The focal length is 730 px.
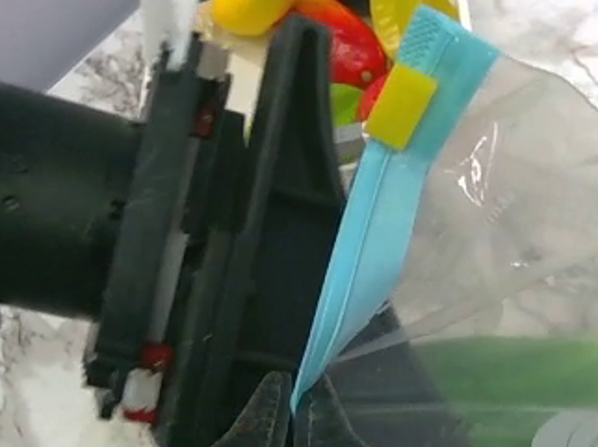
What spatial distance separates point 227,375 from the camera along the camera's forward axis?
156mm

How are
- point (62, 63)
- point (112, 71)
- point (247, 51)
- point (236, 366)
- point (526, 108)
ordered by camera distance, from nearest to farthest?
point (236, 366), point (526, 108), point (247, 51), point (112, 71), point (62, 63)

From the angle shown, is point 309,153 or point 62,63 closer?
point 309,153

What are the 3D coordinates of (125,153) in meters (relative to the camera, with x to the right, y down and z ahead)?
(-0.043, -0.017, 0.185)

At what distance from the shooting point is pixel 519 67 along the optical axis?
485mm

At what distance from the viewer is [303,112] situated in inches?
6.58

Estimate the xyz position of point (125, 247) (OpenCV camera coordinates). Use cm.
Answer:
(-3.9, 0.6, 16.8)

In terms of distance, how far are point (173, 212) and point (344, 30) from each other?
1.179ft

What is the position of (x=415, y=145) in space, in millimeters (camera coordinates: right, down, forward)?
(23, -15, 148)

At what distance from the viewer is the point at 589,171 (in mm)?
427

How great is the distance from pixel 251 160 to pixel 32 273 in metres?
0.062

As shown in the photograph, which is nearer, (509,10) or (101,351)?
(101,351)

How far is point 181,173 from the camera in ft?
0.570

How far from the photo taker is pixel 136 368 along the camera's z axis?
0.165 metres

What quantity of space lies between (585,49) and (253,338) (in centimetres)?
40.4

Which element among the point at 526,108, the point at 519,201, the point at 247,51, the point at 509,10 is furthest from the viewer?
the point at 247,51

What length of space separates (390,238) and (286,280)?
0.030 m

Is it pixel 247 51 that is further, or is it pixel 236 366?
pixel 247 51

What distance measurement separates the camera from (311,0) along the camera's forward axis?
1.690 ft

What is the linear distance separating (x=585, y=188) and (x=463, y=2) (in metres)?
0.152

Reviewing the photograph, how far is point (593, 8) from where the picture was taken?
503 millimetres

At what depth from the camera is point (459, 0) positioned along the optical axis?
19.28 inches

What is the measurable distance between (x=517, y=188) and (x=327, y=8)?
185 millimetres
